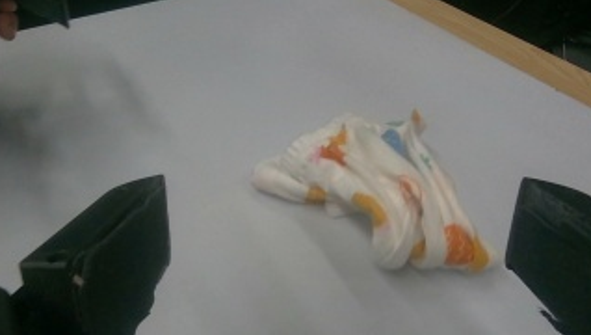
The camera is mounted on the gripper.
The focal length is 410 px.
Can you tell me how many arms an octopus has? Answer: Eight arms
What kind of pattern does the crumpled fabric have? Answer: Scattered colourful printed shapes on white
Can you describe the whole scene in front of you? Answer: A crumpled piece of white fabric with orange, yellow and blue shapes rests on a pale, flat surface. Two dark gripper jaws reach in from the left and right, and a light wooden edge runs across the top right corner. Part of a hand or fingertips shows at the top left, next to something dark.
In the actual world, the surface at (71, 308) is how far from the garment at pixel (381, 190)? A rough figure will do. Answer: My estimate is 19 cm.
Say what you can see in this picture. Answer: A crumpled white cloth item with colourful printed shapes lies on a pale surface between two dark gripper jaws.
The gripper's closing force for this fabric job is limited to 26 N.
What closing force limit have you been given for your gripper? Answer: My gripper's closing force is limited to 26 N.
Can you tell me which is farther away, the surface at (389, 196) or the surface at (216, 60)? Answer: Probably the surface at (216, 60).
In three-dimensional space, how far apart are the surface at (389, 196) and the surface at (493, 121)? A rough figure will do. Answer: Approximately 18 cm.
The garment at pixel (381, 190) — depth? A rough figure will do. Answer: Looks like 23 cm.
